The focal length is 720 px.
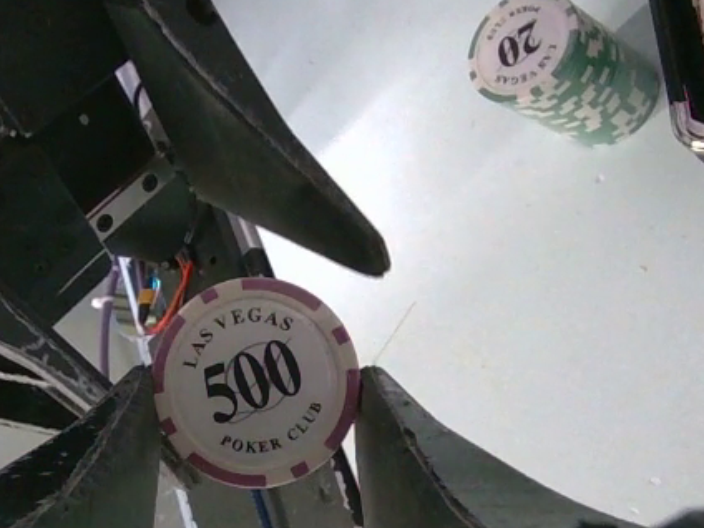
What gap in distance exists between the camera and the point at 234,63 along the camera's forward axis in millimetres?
182

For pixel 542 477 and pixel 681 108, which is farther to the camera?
pixel 542 477

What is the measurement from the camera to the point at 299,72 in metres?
0.43

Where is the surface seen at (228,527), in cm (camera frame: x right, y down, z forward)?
(-7.2, 15.3, 40.4)

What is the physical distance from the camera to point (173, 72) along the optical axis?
0.597ft

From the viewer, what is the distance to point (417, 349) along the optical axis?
1.129ft

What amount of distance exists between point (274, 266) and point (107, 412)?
0.32 metres

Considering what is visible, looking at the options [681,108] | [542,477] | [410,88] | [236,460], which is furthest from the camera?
[410,88]

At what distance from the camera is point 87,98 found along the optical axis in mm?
191

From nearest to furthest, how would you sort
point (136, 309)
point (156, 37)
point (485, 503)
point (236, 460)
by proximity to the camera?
point (485, 503), point (236, 460), point (156, 37), point (136, 309)

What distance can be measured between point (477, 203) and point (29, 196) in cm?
20.7

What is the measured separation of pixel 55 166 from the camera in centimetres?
19.2

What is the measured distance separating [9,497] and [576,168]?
0.896 feet

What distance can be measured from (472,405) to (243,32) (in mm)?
295

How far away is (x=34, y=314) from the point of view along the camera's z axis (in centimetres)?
14.9

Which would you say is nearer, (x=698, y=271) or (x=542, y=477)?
(x=698, y=271)

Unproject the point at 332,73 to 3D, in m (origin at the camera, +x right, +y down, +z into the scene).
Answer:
(-0.012, -0.108, 0.413)

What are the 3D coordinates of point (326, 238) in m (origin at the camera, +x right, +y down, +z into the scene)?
(-0.007, -0.007, 0.189)

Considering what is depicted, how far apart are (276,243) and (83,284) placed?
22.0 centimetres

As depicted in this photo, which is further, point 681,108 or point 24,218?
point 681,108

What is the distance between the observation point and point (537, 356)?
0.30 m

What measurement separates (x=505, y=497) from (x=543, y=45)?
0.658 ft

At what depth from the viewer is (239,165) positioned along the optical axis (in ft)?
0.63
